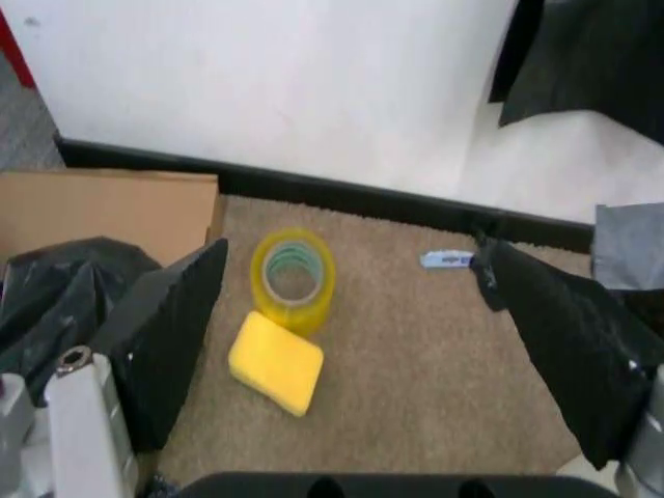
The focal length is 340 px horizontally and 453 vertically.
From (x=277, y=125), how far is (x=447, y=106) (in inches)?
9.62

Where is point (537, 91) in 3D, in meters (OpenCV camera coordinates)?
(0.248, -0.142, 0.398)

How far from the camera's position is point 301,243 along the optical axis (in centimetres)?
50.7

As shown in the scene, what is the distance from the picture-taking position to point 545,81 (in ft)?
1.284

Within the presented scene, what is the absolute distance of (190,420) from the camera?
1.361 ft

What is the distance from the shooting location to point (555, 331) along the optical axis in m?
0.092

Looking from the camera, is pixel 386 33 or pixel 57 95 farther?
pixel 57 95

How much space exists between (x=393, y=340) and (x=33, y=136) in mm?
680

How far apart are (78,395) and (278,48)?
425mm

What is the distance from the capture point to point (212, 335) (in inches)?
18.41

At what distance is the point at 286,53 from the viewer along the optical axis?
0.433m

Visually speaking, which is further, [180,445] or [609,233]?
[180,445]

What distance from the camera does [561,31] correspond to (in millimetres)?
352

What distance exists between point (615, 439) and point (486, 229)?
0.564m

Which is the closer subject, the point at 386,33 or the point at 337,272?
the point at 386,33

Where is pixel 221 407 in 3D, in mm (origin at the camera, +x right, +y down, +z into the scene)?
(-138, 149, 427)

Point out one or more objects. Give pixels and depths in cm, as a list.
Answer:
- yellow tape roll (294, 278): 51.7 cm

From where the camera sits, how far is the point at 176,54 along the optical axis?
44.3 cm
